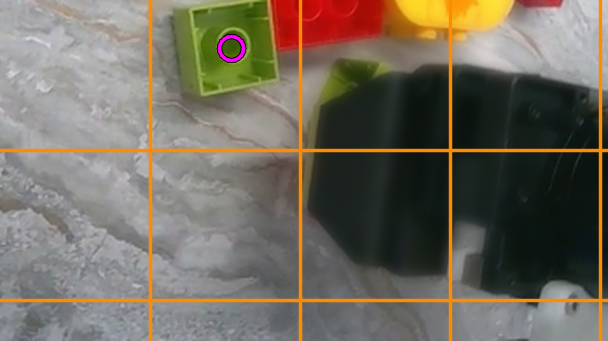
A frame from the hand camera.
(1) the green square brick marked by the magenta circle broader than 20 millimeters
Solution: yes
